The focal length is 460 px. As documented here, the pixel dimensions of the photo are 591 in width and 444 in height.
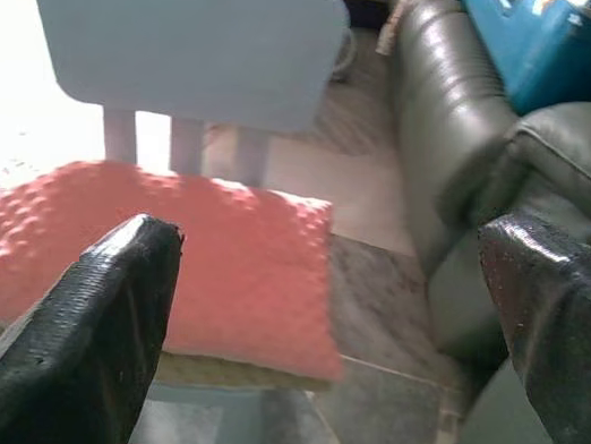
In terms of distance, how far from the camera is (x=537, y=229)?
8.8 centimetres

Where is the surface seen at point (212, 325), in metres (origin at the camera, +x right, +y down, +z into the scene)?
(-0.088, 0.111, 0.501)

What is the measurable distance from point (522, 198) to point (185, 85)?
524 mm

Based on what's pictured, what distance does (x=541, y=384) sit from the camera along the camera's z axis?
0.268 ft

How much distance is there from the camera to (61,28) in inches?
22.00

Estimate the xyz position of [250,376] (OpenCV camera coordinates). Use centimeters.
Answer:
(-5.2, 18.2, 55.3)

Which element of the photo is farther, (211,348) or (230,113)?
(230,113)

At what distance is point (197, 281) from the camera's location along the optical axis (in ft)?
1.692

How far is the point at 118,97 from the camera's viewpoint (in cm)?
61.3

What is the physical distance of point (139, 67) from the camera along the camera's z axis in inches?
23.13

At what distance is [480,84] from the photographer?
2.868 ft

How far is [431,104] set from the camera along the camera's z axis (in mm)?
960

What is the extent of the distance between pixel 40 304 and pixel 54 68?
2.061 feet

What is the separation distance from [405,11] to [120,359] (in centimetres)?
140.3

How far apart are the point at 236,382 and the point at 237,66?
390 mm

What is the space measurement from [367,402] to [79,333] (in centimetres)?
92.2

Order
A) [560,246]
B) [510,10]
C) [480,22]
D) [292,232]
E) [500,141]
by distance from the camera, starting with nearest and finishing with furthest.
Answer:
[560,246] → [292,232] → [500,141] → [510,10] → [480,22]

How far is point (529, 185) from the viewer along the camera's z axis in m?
0.678

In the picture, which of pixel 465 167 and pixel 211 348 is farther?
pixel 465 167

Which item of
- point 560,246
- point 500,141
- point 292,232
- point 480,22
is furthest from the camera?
point 480,22

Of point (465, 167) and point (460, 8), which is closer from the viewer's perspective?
point (465, 167)

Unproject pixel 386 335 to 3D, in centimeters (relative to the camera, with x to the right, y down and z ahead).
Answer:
(19.6, 24.2, 99.7)

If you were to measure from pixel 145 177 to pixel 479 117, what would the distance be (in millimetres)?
580
